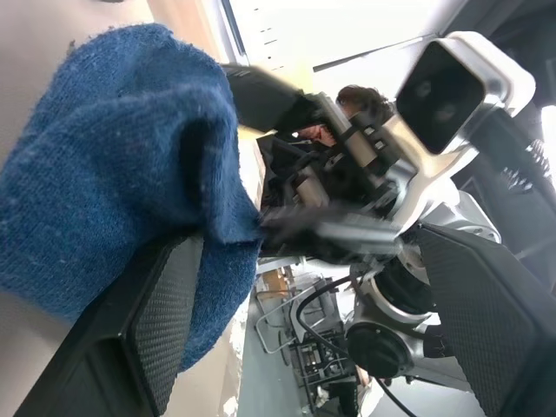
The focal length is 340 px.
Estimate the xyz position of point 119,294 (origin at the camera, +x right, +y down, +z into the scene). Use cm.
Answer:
(-2.9, 1.5, 6.2)

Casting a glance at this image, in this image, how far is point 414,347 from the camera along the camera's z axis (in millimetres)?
292

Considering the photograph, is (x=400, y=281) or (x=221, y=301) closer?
(x=221, y=301)

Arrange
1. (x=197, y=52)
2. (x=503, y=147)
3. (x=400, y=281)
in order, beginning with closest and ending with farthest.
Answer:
(x=197, y=52) < (x=503, y=147) < (x=400, y=281)

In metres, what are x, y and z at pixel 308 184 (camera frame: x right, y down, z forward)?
(0.015, -0.012, 0.166)

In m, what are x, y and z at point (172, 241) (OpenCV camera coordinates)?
(-0.023, 0.007, 0.075)

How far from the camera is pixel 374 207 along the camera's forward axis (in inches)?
6.04

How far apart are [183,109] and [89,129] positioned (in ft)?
0.06

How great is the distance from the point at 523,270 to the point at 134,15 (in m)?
0.23

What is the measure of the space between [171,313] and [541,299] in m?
0.07

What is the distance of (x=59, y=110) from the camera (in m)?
0.07

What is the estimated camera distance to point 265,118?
0.15 metres

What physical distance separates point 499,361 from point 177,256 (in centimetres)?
6.7

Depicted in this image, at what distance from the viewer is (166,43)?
0.300ft

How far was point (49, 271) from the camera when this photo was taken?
74mm

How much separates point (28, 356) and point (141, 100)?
0.06 meters

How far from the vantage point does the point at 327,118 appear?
162mm

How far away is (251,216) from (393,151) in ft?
0.25

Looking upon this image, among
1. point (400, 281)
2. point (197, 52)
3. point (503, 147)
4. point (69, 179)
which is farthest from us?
point (400, 281)

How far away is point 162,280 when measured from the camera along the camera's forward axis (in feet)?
0.22

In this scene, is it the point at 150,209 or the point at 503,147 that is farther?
the point at 503,147

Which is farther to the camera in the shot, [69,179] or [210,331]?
[210,331]

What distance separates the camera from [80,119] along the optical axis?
0.217 feet
